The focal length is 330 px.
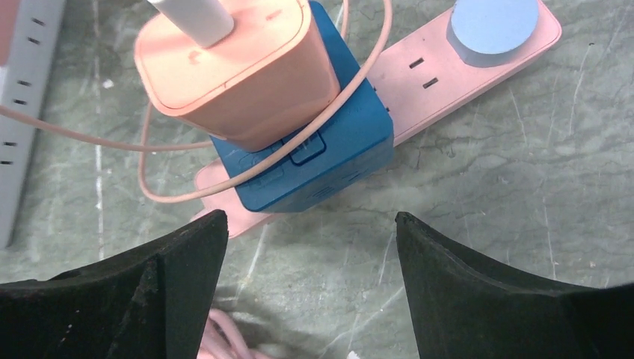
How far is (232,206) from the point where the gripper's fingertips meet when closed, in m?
0.053

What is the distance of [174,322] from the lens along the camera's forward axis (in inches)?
3.83

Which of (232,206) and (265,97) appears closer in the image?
(265,97)

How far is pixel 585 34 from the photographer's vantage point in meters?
0.178

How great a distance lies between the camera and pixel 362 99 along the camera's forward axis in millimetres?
108

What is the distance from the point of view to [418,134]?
19.1cm

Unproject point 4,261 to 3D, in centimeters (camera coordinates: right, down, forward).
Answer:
(-23.4, 6.1, 23.6)

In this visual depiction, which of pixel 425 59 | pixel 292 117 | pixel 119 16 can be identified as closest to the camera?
pixel 292 117

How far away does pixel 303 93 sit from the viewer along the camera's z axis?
92mm

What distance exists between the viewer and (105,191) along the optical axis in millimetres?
223

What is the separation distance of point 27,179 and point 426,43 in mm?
285

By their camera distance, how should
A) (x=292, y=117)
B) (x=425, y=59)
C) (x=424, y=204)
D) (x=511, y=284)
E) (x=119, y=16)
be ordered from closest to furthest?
(x=511, y=284) < (x=292, y=117) < (x=425, y=59) < (x=424, y=204) < (x=119, y=16)

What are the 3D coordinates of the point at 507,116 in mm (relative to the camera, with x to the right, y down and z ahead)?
(105, -35, 184)

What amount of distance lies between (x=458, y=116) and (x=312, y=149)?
0.384ft

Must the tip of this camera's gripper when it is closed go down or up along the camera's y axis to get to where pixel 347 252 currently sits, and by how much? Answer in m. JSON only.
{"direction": "down", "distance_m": 0.026}

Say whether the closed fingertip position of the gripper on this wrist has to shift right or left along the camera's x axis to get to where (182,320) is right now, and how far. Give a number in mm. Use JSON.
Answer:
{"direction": "left", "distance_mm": 39}

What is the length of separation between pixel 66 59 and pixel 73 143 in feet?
0.201

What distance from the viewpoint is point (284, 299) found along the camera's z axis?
20.2 cm

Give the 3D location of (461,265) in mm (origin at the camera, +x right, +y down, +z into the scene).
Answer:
(36, 23, 84)

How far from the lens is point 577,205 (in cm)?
17.7

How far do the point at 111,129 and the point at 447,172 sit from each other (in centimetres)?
22.5

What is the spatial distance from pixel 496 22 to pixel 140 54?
0.144 m

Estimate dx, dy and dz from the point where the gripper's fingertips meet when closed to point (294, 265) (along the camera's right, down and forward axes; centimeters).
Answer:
(-1.2, 3.6, 5.2)

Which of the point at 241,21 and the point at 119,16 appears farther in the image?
the point at 119,16

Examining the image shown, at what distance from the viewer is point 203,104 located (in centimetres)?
7.7

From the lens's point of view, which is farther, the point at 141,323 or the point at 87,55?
the point at 87,55

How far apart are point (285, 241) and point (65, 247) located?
0.532 feet
